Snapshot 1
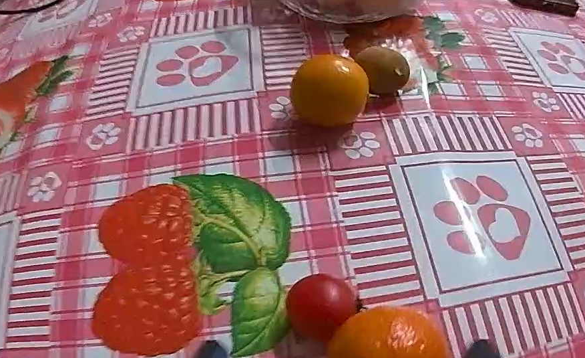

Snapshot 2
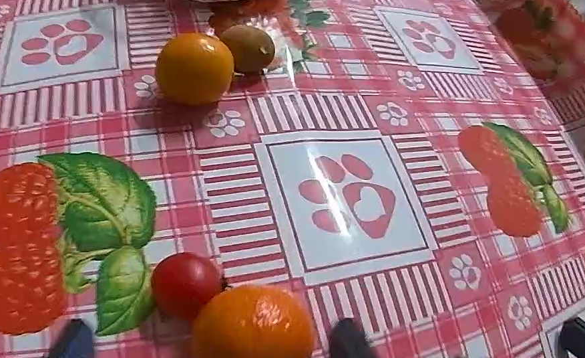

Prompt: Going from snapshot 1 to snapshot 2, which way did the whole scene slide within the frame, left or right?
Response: left

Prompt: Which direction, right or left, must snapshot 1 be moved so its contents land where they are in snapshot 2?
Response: left

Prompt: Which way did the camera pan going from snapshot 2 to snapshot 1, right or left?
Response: left

